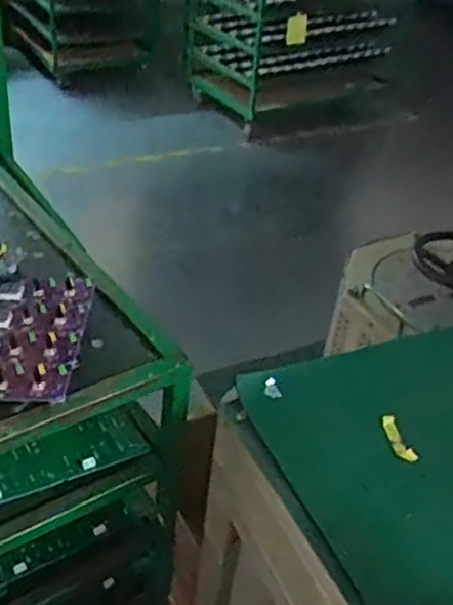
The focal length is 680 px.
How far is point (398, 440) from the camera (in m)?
0.604
